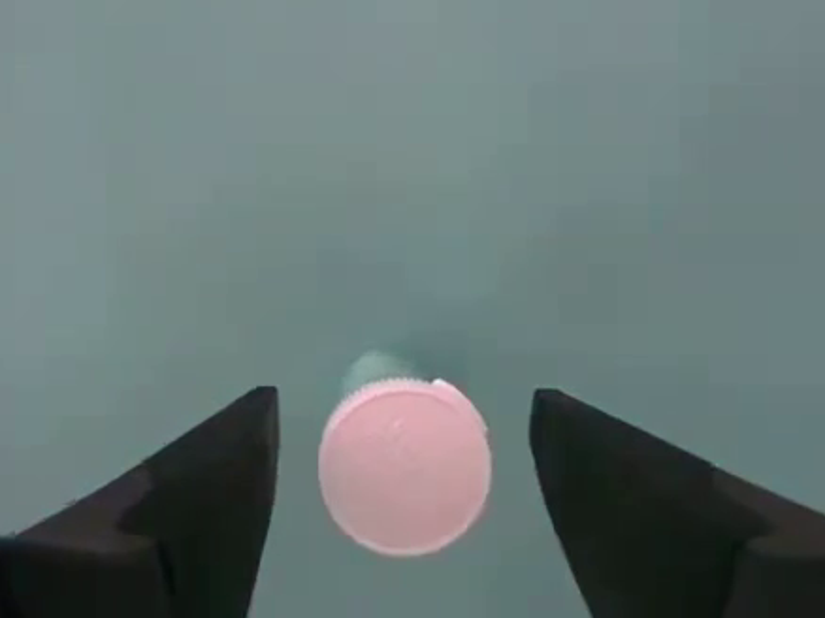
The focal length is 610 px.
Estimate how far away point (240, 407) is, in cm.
9.4
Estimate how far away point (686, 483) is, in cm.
6.9
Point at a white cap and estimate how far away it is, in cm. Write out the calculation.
Pixel: (402, 462)
Edges: (369, 547), (443, 380)
Span in the image = sqrt((443 - 369)**2 + (547 - 380)**2) = 183 px
Actual span ~ 3.2 cm
Distance = focal length * actual span / span in the image = 610 * 3.2 / 183 = 10.7 cm
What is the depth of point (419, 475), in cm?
10.6
